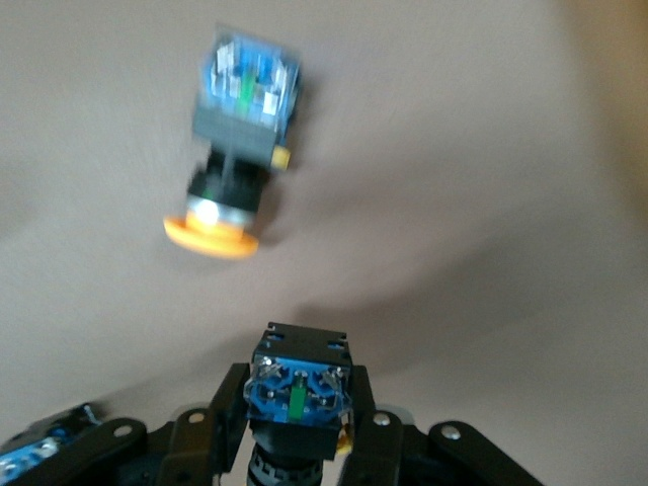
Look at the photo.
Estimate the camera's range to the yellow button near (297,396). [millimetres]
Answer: roughly 130 millimetres
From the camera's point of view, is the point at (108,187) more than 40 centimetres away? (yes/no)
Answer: no
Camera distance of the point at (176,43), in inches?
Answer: roughly 6.7 inches
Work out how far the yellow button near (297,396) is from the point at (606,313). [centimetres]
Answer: roughly 15.8 centimetres
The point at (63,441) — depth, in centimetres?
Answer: roughly 18.3 centimetres
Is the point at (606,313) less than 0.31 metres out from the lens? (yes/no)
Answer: yes
